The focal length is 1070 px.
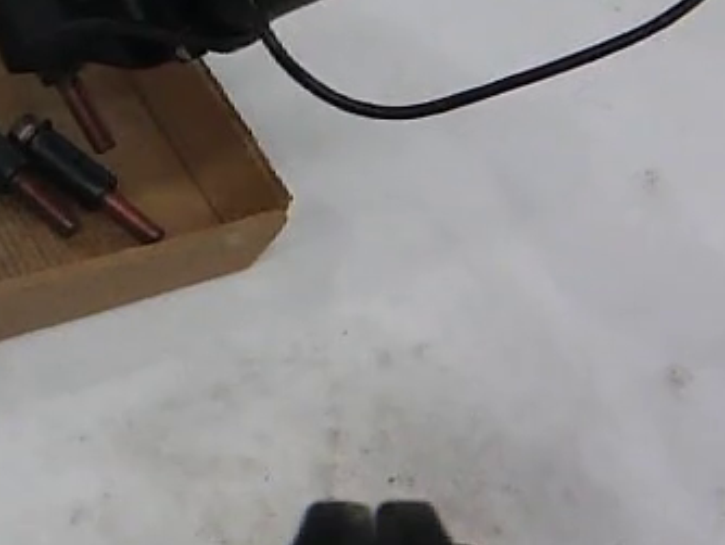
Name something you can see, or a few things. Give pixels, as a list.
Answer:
- thin black cable (587, 48)

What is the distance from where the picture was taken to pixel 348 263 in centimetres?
49.4

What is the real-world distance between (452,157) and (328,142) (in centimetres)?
7.5

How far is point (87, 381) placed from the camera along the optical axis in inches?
15.66

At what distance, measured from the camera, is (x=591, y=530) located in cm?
46.2

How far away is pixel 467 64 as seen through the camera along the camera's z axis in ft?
2.077

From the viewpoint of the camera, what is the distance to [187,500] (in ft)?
1.269

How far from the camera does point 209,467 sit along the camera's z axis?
0.399 m

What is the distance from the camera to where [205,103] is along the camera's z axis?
46.9 cm

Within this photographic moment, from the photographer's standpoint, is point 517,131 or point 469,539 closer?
point 469,539

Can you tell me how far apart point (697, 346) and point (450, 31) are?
0.769 feet

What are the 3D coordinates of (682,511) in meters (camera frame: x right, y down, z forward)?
(0.146, 0.109, 0.492)

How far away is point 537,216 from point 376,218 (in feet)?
0.339

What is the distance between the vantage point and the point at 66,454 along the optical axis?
1.237ft

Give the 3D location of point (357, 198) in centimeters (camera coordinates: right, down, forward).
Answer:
(-0.3, -3.6, 52.2)

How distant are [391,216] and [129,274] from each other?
0.538 feet

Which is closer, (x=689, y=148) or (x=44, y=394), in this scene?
(x=44, y=394)
